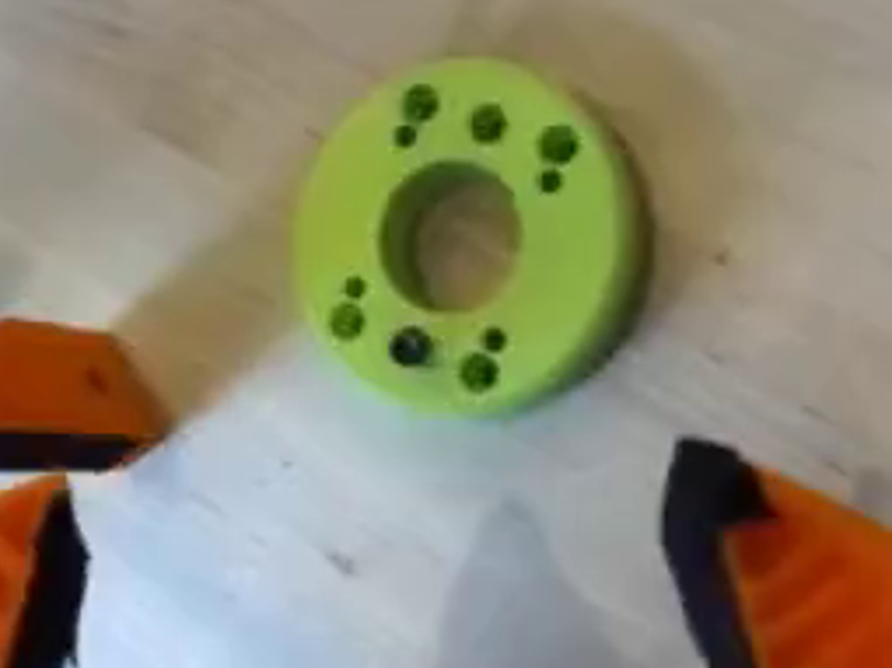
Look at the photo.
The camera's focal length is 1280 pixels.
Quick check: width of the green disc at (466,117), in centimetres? Approx. 9.1 centimetres.
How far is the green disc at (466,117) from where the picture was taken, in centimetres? Approx. 32.5 centimetres.
